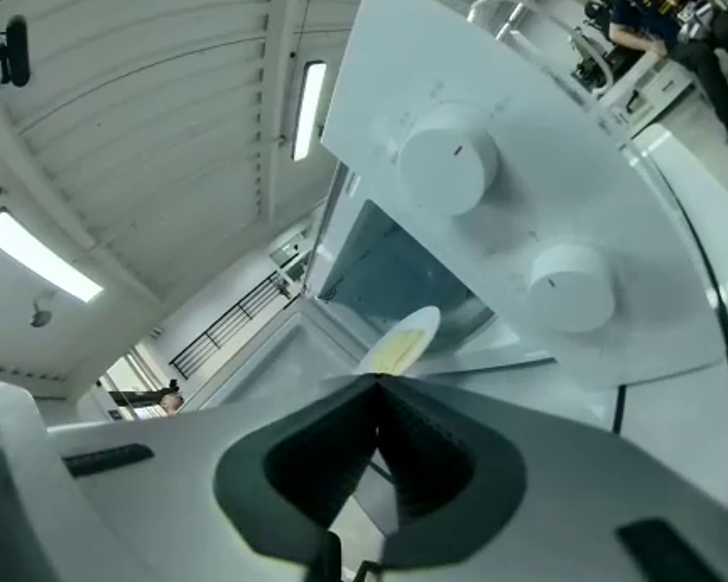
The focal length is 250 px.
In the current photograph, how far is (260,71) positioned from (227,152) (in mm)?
856

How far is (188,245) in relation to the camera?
2.711 m

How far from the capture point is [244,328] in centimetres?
492.4

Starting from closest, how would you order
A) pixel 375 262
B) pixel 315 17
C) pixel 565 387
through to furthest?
pixel 565 387, pixel 375 262, pixel 315 17

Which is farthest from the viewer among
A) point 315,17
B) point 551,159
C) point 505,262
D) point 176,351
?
point 176,351

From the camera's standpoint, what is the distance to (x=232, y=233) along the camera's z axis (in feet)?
10.845

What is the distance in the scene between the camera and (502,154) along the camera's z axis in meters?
0.075

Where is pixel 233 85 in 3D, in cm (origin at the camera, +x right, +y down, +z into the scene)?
(-109.1, -163.5, 154.6)

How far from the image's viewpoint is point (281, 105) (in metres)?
1.938

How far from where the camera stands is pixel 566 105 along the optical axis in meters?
0.051

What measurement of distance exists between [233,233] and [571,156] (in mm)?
3840

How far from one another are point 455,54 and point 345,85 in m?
0.052

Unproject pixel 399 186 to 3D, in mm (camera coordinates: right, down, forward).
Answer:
(17, -51, 116)

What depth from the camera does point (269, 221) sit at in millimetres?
3455

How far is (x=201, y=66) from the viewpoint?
120.6cm

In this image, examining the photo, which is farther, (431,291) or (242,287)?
(242,287)

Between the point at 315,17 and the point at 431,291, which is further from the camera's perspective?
the point at 315,17

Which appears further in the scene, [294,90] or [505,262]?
[294,90]

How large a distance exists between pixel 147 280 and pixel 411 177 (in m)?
3.505

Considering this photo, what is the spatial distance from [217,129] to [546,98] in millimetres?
2593

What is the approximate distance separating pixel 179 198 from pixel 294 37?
183.2 cm

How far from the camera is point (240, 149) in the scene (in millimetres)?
2229

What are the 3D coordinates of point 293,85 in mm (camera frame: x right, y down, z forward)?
(-717, -1975, 1956)
